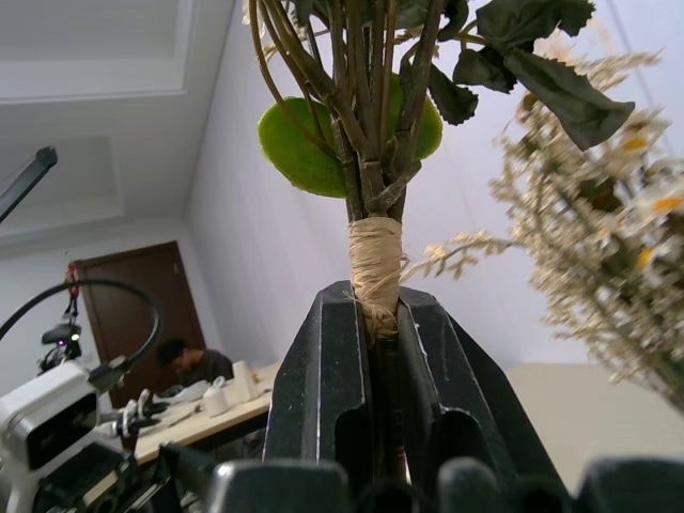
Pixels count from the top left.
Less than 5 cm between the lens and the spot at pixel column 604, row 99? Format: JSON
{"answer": false}
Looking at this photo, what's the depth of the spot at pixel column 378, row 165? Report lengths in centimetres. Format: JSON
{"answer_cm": 8.8}
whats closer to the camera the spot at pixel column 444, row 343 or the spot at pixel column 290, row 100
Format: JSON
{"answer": "spot at pixel column 444, row 343"}
